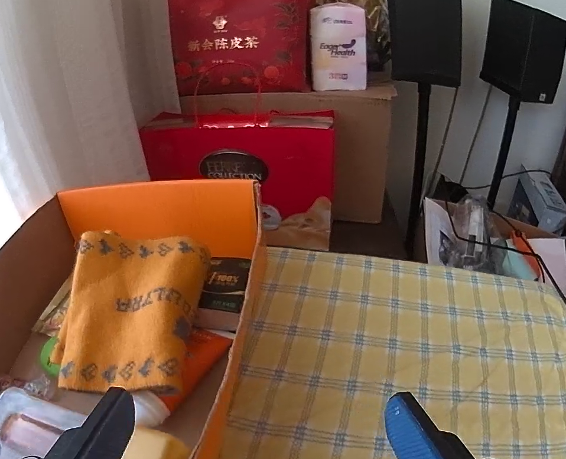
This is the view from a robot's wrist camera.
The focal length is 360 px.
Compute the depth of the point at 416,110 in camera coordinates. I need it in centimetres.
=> Maybe 82.8 cm.
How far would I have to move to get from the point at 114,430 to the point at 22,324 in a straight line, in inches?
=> Looks like 12.3 in.
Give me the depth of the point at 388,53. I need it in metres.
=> It's about 0.706 m away.
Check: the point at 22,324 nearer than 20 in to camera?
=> yes
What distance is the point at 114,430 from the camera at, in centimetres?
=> Depth: 7.9 cm.
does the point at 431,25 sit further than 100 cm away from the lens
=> no
